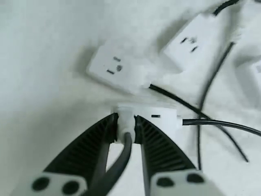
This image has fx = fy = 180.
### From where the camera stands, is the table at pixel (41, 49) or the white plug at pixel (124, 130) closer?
The white plug is closest.

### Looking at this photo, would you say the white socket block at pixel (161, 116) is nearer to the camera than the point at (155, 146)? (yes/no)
no

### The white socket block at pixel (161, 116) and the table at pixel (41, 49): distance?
Estimated: 13.2 cm.

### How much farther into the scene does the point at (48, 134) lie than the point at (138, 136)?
5.7 cm.

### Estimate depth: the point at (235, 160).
I'd say 18.5 cm.

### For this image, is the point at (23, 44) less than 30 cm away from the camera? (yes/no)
yes

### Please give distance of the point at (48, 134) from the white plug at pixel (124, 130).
Estimated: 9.1 cm.

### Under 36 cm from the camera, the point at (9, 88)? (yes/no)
yes

